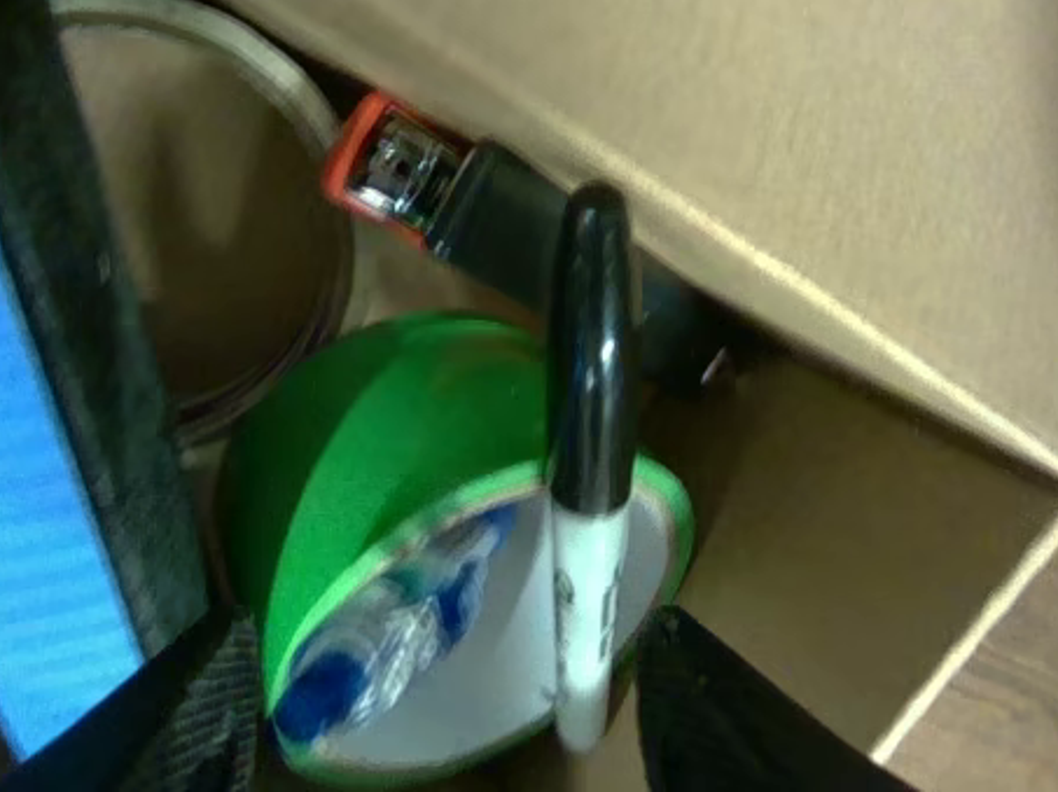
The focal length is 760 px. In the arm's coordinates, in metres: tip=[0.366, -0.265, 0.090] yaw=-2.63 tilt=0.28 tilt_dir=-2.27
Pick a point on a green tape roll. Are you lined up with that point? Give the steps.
Green tape roll: pixel (391, 442)
Where the gripper would land: (410, 538)
Offset right in the image ~ 0.000 m
Offset up in the image ~ 0.009 m
Image right, in the arm's axes = (cos(yaw), sin(yaw)) = (cos(-2.63), sin(-2.63)) = (-0.872, -0.490)
Image up, in the arm's axes = (-sin(yaw), cos(yaw)) = (0.490, -0.872)
Move = offset right * image right + offset up * image up = 0.000 * (-0.872, -0.490) + 0.009 * (0.490, -0.872) = (0.004, -0.008) m
Goal = tip + move = (0.366, -0.265) + (0.004, -0.008) = (0.370, -0.273) m
Length of the move = sqrt(0.004**2 + (-0.008)**2) = 0.009 m
Lined up (within 0.02 m)? 0.009 < 0.02, so yes
